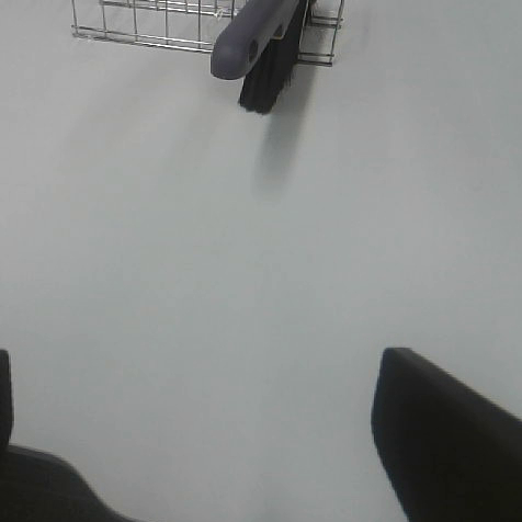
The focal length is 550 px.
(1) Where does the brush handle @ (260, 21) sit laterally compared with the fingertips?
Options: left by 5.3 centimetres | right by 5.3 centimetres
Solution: right by 5.3 centimetres
